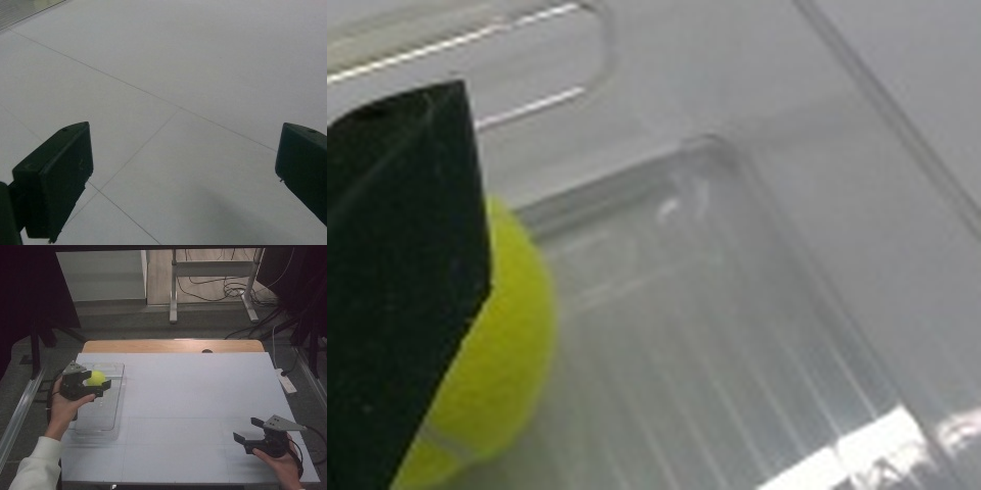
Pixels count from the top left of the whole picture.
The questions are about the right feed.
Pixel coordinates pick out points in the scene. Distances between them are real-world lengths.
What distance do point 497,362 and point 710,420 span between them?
0.185ft

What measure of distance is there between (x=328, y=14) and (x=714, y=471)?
0.201m

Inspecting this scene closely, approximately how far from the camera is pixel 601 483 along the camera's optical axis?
0.206m

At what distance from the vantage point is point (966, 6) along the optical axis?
298 millimetres

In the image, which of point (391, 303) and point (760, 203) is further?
point (760, 203)

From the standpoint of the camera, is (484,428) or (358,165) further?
(484,428)

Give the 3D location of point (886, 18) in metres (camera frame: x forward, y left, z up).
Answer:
(0.294, -0.078, 0.076)

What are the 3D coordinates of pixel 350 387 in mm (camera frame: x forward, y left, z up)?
(78, 24, -11)

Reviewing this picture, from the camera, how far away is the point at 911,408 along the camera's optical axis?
215 mm

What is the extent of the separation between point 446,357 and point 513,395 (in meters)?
0.094

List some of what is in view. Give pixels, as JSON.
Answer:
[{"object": "ball", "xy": [475, 362]}]

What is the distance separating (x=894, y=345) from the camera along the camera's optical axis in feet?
0.739

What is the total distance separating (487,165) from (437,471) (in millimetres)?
98

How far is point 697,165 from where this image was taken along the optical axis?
0.259 metres

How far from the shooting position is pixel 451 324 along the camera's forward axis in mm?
95

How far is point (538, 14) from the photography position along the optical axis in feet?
0.954

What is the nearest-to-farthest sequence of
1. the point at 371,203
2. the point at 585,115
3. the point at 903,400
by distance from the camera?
the point at 371,203
the point at 903,400
the point at 585,115

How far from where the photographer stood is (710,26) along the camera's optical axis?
0.290 metres
